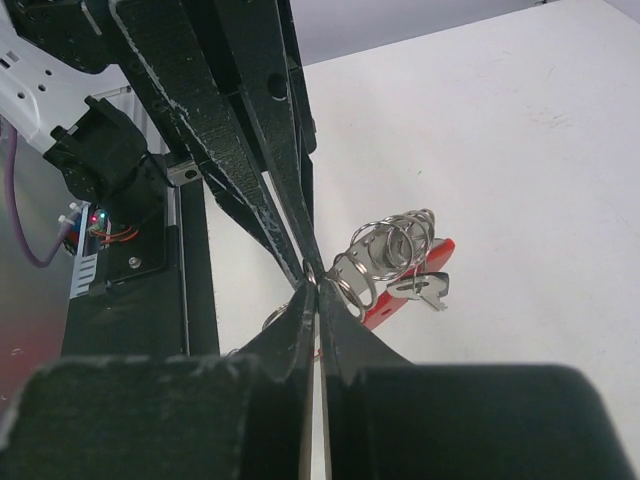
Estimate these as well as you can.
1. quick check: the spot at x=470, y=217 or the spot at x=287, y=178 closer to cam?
the spot at x=287, y=178
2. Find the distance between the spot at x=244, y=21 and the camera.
approx. 13.0 centimeters
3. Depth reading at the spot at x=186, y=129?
approx. 16.4 centimeters
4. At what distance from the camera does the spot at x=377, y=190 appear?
approx. 47.5 centimeters
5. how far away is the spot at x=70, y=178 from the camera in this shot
approx. 38.5 centimeters
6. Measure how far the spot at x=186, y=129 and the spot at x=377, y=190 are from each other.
approx. 33.6 centimeters
